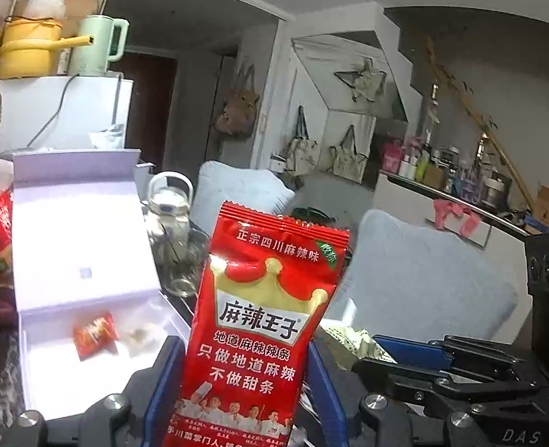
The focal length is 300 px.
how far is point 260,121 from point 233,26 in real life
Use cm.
~107.5 cm
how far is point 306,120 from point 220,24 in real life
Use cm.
~118.2 cm
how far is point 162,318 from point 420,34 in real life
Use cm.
~237.4 cm
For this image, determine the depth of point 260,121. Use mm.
~2087 mm
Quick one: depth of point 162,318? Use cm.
~38.3 cm
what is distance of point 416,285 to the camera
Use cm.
~64.3 cm
